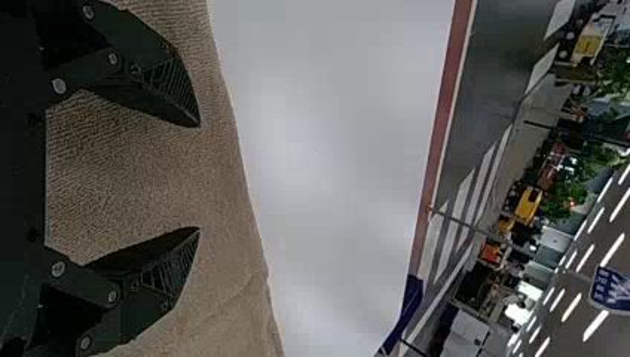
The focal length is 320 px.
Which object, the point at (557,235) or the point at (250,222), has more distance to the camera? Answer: the point at (557,235)
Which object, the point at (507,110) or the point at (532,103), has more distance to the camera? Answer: the point at (532,103)
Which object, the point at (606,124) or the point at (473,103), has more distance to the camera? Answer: the point at (606,124)
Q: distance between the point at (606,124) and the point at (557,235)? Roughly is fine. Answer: around 315 cm
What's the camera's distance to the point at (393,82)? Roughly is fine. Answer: around 40 cm
